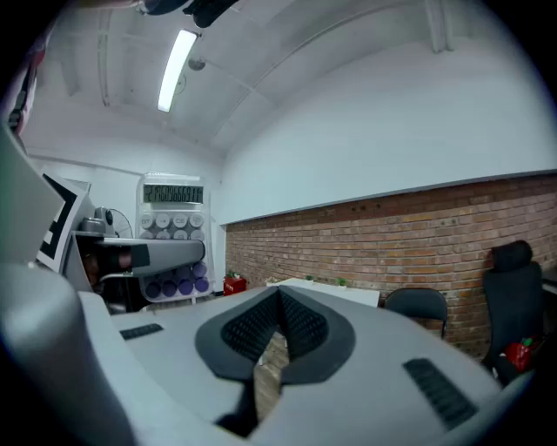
Estimate the camera's range to the spot at pixel 208,118. Report lengths in m.
1.74 metres
How far from the spot at pixel 223,267 is the spot at pixel 228,129, in m?
2.60 metres
Estimate the distance from the camera to the spot at pixel 245,174. Report lengths in m.
1.90 metres
Tell me the distance between the camera and the spot at pixel 373,214. Report lengths in m.
0.85 metres
From where the camera stands, is the spot at pixel 223,267 or the spot at pixel 257,231 closer?
the spot at pixel 257,231
Along the viewing direction, how far away is the spot at pixel 326,107, in m?
1.02 metres
What's the as-the-crow-flies distance from the spot at pixel 373,214 to the spot at pixel 208,118, in m?
2.69 metres
